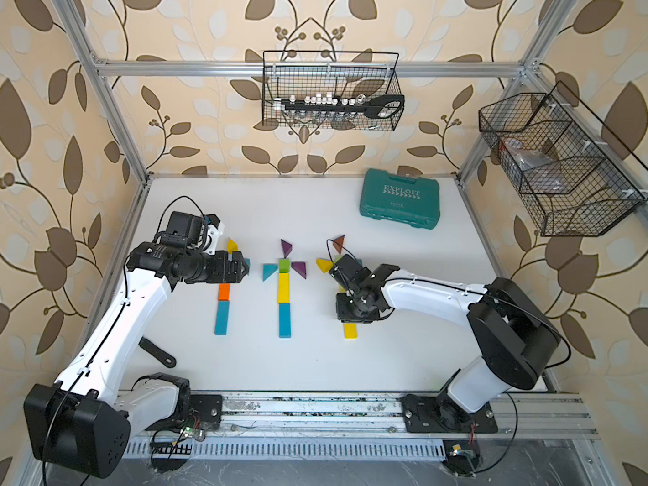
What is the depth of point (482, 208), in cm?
117.0
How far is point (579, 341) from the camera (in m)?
0.783
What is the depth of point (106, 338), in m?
0.439
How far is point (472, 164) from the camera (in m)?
1.189
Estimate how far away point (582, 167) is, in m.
0.728
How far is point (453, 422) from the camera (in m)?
0.654
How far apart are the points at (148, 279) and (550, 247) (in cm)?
98.0
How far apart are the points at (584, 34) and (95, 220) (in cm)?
133.5
